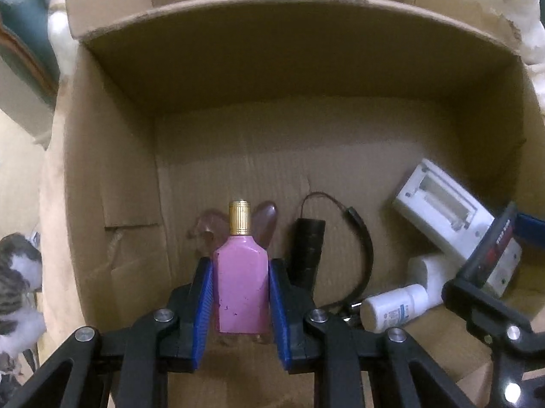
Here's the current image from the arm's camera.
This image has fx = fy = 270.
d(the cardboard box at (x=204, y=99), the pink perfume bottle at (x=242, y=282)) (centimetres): 12.2
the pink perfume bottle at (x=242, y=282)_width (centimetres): 2.3
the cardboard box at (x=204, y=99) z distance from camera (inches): 6.7
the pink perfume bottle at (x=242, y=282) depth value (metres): 0.108
